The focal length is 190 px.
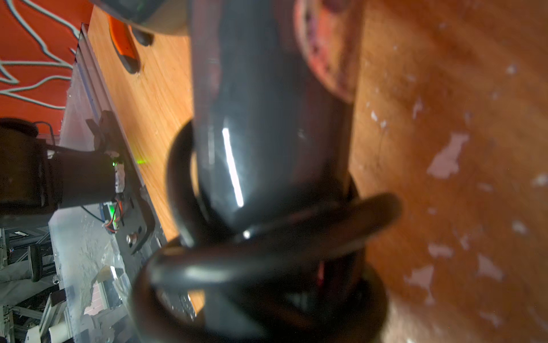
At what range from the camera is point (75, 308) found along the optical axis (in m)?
0.422

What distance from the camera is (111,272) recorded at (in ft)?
0.995

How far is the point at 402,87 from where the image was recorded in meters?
0.093

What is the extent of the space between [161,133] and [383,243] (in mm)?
225

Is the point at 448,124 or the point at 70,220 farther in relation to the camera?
the point at 70,220

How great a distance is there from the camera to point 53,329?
0.484 meters

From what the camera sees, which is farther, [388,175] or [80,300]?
[80,300]

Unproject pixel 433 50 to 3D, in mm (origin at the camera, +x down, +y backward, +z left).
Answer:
(-49, -86, -75)

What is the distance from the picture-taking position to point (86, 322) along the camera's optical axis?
0.382 metres

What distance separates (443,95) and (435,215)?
0.050 m

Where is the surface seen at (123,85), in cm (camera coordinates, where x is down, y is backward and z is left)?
(-10.6, -26.7, 20.1)

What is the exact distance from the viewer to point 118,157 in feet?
0.850

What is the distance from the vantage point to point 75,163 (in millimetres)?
222

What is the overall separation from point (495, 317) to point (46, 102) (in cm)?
71.2

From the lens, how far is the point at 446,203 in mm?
85

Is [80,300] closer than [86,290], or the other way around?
[86,290]

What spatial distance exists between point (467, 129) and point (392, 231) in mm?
52
